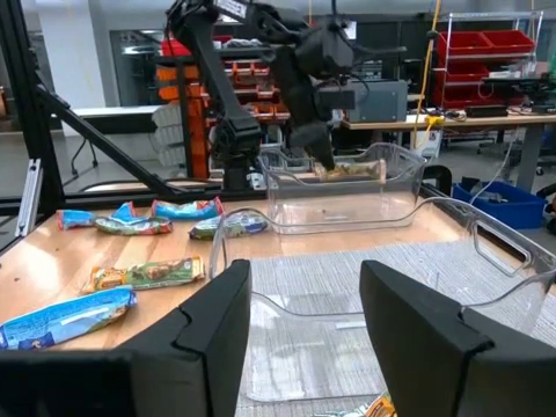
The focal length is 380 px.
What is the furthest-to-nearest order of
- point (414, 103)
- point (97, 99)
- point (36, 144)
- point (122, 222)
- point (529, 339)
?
1. point (97, 99)
2. point (414, 103)
3. point (36, 144)
4. point (122, 222)
5. point (529, 339)

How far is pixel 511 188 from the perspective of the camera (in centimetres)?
264.0

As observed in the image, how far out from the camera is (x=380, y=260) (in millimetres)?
496

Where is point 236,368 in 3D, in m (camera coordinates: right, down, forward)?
(-0.009, 0.036, 0.083)

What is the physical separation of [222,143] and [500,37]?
3812 mm

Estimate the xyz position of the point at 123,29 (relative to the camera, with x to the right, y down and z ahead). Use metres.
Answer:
(-1.893, -2.187, 4.513)

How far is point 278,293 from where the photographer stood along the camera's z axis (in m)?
0.428

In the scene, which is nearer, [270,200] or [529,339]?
[529,339]

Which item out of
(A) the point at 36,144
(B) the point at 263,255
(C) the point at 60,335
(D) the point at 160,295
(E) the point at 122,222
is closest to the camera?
(C) the point at 60,335

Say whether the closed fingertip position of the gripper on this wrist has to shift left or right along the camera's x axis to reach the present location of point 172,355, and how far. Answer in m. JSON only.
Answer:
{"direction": "left", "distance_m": 0.024}

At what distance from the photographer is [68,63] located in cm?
453.4

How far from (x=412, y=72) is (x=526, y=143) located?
3.946 feet

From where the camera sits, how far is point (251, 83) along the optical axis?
86.10 inches

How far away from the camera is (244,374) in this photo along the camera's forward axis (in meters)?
0.317

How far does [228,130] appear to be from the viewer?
0.693 metres

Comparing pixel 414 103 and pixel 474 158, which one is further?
pixel 474 158

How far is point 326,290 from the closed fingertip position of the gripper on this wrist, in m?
0.335

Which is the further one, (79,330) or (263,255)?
(263,255)

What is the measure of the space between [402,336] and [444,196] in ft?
2.167

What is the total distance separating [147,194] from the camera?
0.733 meters

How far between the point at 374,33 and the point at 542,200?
6.757 ft

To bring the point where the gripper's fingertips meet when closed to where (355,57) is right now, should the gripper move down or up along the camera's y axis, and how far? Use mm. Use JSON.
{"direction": "up", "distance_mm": 251}

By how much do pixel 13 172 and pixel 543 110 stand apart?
452.5 cm

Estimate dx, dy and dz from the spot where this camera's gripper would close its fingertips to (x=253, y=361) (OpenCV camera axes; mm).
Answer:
(-31, 118, 222)

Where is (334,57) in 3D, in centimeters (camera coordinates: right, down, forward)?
(8.0, -21.6, 53.6)

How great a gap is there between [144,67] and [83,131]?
14.822 feet

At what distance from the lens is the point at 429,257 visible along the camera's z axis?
49.4 cm
